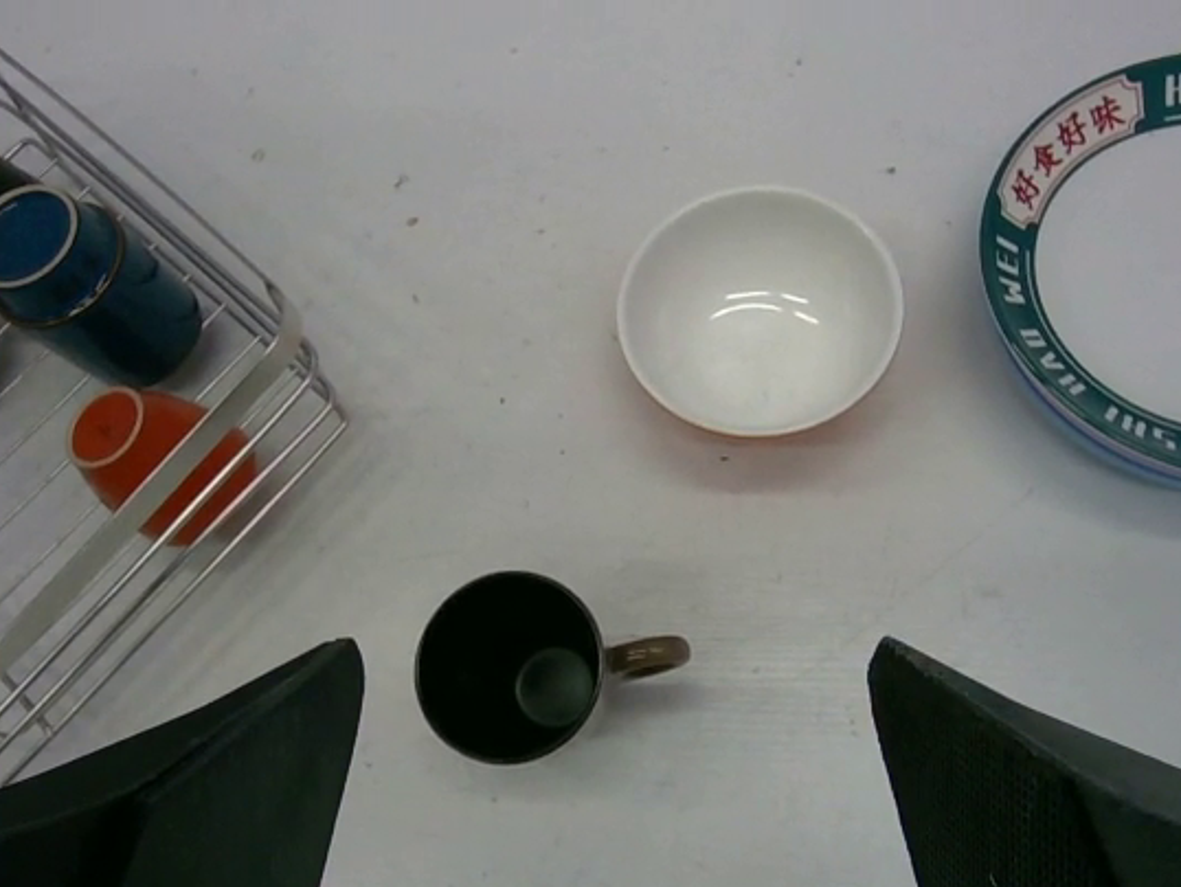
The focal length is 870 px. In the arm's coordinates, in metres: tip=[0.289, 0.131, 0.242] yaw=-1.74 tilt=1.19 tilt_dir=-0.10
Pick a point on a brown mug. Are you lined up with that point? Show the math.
Brown mug: pixel (514, 664)
Where the gripper would land if it went straight down: (698, 747)
Error right in the picture ~ -0.077 m
Error up in the picture ~ 0.034 m
Picture right, in the arm's axes = (cos(yaw), sin(yaw)) = (cos(-1.74), sin(-1.74)) = (-0.168, -0.986)
Picture up, in the arm's axes = (-sin(yaw), cos(yaw)) = (0.986, -0.168)
Move = error right * picture right + error up * picture up = -0.077 * (-0.168, -0.986) + 0.034 * (0.986, -0.168) = (0.046, 0.070) m
New position = tip + move = (0.289, 0.131) + (0.046, 0.070) = (0.335, 0.201) m
Distance to move = sqrt(0.046**2 + 0.070**2) = 0.084 m
Lined up (within 0.02 m)? 0.084 >= 0.02, so no
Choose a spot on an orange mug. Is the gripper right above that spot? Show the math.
Orange mug: pixel (128, 429)
Where the gripper would land if it went straight down: (698, 747)
Error right in the picture ~ -0.221 m
Error up in the picture ~ 0.119 m
Picture right, in the arm's axes = (cos(yaw), sin(yaw)) = (cos(-1.74), sin(-1.74)) = (-0.168, -0.986)
Picture up, in the arm's axes = (-sin(yaw), cos(yaw)) = (0.986, -0.168)
Move = error right * picture right + error up * picture up = -0.221 * (-0.168, -0.986) + 0.119 * (0.986, -0.168) = (0.154, 0.198) m
New position = tip + move = (0.289, 0.131) + (0.154, 0.198) = (0.443, 0.329) m
Distance to move = sqrt(0.154**2 + 0.198**2) = 0.251 m
Lined up (within 0.02 m)? 0.251 >= 0.02, so no
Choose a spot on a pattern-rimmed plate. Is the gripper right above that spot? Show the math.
Pattern-rimmed plate: pixel (1142, 218)
Where the gripper would land if it went straight down: (698, 747)
Error right in the picture ~ 0.202 m
Error up in the picture ~ 0.220 m
Picture right, in the arm's axes = (cos(yaw), sin(yaw)) = (cos(-1.74), sin(-1.74)) = (-0.168, -0.986)
Picture up, in the arm's axes = (-sin(yaw), cos(yaw)) = (0.986, -0.168)
Move = error right * picture right + error up * picture up = 0.202 * (-0.168, -0.986) + 0.220 * (0.986, -0.168) = (0.183, -0.236) m
New position = tip + move = (0.289, 0.131) + (0.183, -0.236) = (0.472, -0.105) m
Distance to move = sqrt(0.183**2 + (-0.236)**2) = 0.299 m
Lined up (within 0.02 m)? 0.299 >= 0.02, so no
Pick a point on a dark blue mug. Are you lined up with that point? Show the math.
Dark blue mug: pixel (69, 275)
Where the gripper would land if it went straight down: (698, 747)
Error right in the picture ~ -0.247 m
Error up in the picture ~ 0.181 m
Picture right, in the arm's axes = (cos(yaw), sin(yaw)) = (cos(-1.74), sin(-1.74)) = (-0.168, -0.986)
Picture up, in the arm's axes = (-sin(yaw), cos(yaw)) = (0.986, -0.168)
Move = error right * picture right + error up * picture up = -0.247 * (-0.168, -0.986) + 0.181 * (0.986, -0.168) = (0.220, 0.213) m
New position = tip + move = (0.289, 0.131) + (0.220, 0.213) = (0.509, 0.344) m
Distance to move = sqrt(0.220**2 + 0.213**2) = 0.306 m
Lined up (within 0.02 m)? 0.306 >= 0.02, so no
